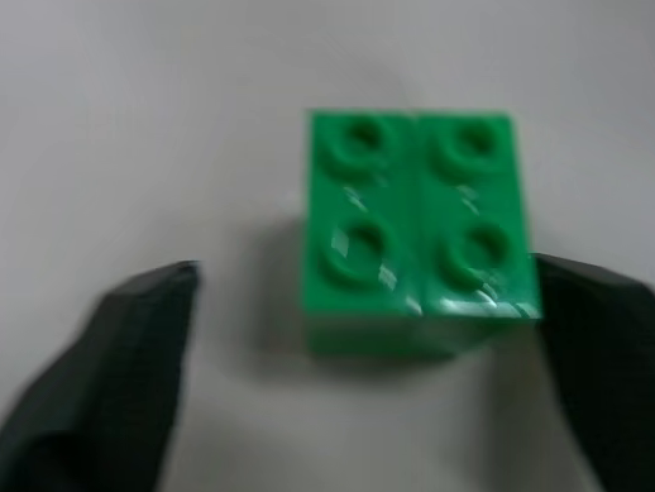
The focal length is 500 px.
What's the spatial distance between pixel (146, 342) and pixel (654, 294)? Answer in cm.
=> 7.8cm.
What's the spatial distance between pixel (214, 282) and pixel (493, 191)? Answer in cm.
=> 5.8cm.
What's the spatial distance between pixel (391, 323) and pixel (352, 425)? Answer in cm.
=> 2.5cm.
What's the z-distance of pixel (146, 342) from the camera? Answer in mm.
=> 72mm.
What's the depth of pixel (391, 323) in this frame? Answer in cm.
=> 8.1cm.
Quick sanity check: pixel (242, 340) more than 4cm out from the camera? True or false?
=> True.
